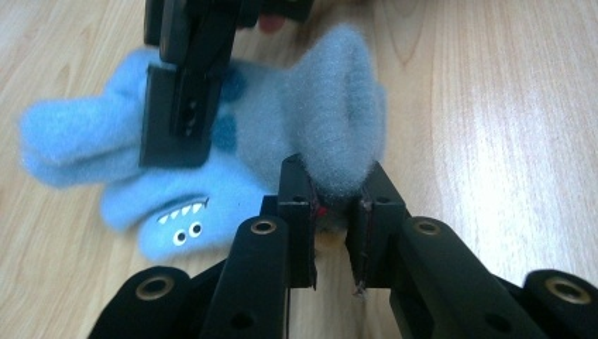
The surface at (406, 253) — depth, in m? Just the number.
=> 0.067
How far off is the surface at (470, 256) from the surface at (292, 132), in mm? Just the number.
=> 58
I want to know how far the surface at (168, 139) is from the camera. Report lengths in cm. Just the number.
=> 11.2
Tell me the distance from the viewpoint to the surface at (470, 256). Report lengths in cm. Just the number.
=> 6.1
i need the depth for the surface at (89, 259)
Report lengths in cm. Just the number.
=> 14.2
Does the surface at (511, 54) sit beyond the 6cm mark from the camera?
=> yes
